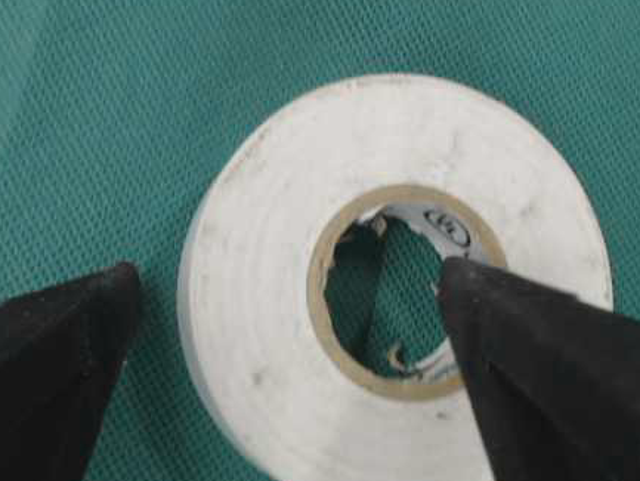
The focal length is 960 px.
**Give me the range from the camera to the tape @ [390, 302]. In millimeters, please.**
approx. 178 mm

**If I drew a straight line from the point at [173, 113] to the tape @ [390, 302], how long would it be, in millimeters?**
approx. 53 mm

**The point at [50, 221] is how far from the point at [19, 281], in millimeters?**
approx. 12 mm

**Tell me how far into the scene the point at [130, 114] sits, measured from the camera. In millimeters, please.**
approx. 172 mm

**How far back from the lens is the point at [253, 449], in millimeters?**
approx. 154 mm

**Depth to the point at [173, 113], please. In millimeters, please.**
approx. 174 mm

